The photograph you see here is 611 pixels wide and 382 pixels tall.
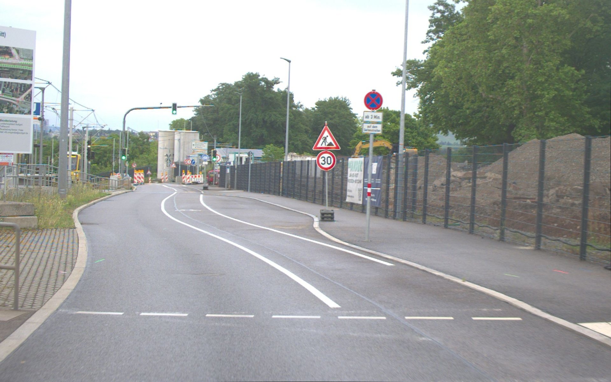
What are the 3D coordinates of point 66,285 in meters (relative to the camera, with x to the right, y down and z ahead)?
(-3.04, 1.25, 13.98)

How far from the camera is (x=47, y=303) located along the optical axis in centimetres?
1217

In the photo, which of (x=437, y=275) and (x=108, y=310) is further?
(x=437, y=275)

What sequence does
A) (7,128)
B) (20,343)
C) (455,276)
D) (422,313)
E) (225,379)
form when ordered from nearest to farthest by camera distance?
(225,379), (20,343), (422,313), (455,276), (7,128)

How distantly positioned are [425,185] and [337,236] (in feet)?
25.3

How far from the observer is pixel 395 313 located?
11.9m

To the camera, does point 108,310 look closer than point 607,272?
Yes

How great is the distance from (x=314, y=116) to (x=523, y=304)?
20939 mm

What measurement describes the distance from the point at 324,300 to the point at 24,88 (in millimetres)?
15694

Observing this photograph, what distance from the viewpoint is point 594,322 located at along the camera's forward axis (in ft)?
36.3

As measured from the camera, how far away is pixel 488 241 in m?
23.0

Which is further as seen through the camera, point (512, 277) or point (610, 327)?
point (512, 277)

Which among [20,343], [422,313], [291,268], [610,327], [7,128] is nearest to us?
[20,343]

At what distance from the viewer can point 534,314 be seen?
38.2 ft

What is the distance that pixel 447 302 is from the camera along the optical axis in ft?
41.4

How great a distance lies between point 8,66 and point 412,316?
1727 centimetres

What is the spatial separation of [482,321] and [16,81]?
1775 centimetres

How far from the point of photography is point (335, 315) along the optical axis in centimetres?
1162

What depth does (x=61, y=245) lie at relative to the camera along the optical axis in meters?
20.7

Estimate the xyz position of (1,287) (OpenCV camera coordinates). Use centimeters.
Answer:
(-368, 121, 1330)

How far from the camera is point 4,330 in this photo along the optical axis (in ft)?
33.1

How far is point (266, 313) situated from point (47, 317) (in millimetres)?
2311

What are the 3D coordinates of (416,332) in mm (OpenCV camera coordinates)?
(1085, 1387, 10449)
